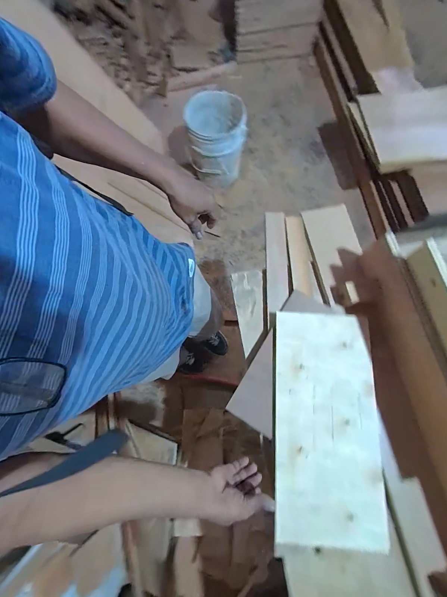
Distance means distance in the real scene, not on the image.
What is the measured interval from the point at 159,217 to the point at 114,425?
993mm

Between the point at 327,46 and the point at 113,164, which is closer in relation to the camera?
the point at 113,164

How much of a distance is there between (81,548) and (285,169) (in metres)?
2.029

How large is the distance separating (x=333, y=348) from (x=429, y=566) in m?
0.393

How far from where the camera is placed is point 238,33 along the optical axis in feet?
5.750

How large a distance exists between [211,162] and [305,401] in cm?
135.5

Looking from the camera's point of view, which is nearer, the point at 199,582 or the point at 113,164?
the point at 113,164

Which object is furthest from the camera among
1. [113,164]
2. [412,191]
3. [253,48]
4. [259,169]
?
[253,48]

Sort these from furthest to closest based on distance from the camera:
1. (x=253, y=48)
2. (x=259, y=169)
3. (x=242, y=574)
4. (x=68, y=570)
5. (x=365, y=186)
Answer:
(x=253, y=48)
(x=259, y=169)
(x=365, y=186)
(x=242, y=574)
(x=68, y=570)

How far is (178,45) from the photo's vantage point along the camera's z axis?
176.8 centimetres

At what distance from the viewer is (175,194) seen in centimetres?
41.6

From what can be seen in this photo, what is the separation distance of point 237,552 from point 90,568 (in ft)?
1.619

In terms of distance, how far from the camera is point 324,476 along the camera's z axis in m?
0.450

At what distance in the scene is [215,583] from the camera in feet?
2.818

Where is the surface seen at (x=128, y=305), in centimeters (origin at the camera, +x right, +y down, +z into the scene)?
(-11.0, 0.8, 28.0)

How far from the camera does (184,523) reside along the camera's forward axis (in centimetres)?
89.5

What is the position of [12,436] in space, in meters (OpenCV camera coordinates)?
(-0.163, 0.107, 0.189)

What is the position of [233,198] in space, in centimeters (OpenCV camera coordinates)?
(6.2, -64.9, 158.5)

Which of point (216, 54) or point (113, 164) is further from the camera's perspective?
point (216, 54)

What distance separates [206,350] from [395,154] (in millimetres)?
1513

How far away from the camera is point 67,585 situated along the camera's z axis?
2.443 feet

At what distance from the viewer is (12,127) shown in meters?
0.163

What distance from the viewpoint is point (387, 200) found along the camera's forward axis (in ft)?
4.584
